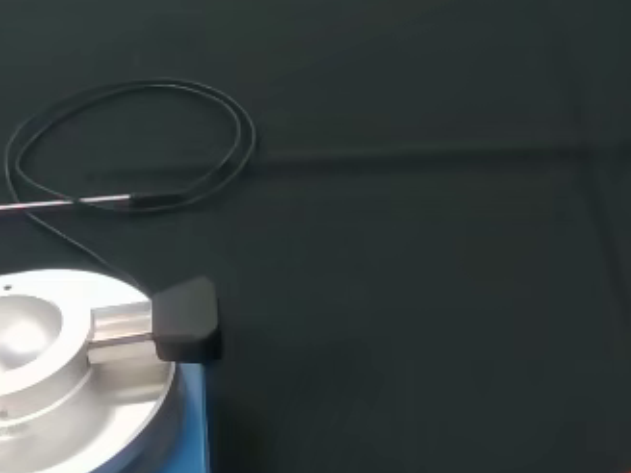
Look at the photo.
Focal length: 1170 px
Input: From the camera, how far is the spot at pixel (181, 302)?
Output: 21.3 inches
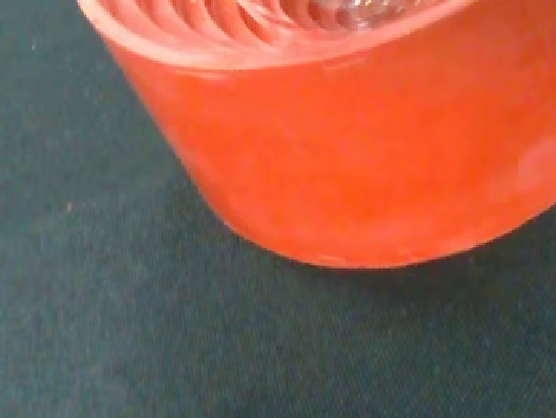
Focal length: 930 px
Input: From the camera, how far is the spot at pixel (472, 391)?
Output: 5.6 inches
